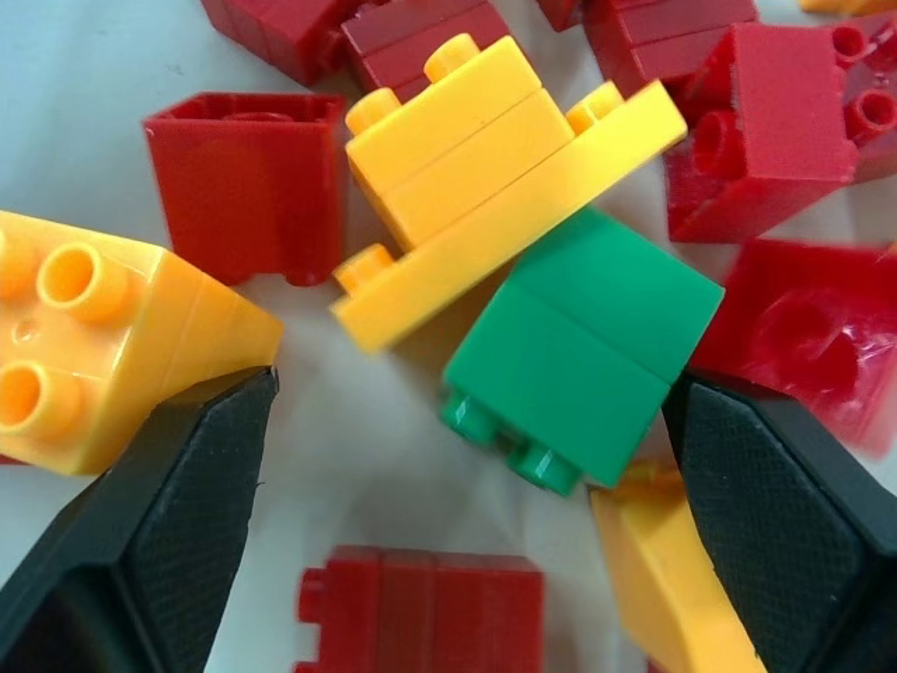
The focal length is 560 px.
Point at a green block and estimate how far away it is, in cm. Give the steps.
Location: (582, 356)
Edges: (507, 461), (649, 241)
Apparent span = √((649 - 507)² + (461 - 241)²) = 262 px
Physical span ≈ 4.5 cm
Distance = focal length × physical span / apparent span = 560 × 4.5 / 262 = 9.6 cm
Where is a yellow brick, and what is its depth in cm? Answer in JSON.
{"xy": [489, 182], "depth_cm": 8.8}
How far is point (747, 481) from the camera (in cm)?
7.4
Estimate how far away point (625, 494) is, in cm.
9.9
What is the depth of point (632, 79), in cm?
10.8
